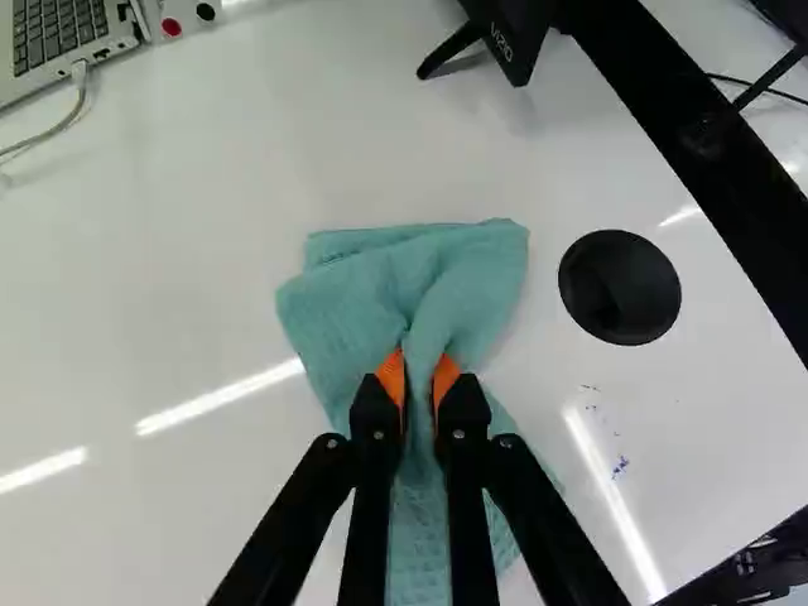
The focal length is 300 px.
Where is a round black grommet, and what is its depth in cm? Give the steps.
Pixel: (620, 287)
Edge pixels: (559, 288), (681, 288)
Size in the image = 681 - 559 = 122 px
Actual size ≈ 8.9 cm
Depth = focal length · actual size / size in the image = 300 · 8.9 / 122 = 21.9 cm
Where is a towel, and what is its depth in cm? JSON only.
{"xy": [379, 297], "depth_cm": 19.8}
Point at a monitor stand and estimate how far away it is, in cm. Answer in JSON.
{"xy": [494, 44], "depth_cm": 21.5}
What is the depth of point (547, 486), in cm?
10.6
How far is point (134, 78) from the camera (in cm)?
27.0
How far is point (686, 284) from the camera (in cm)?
22.1
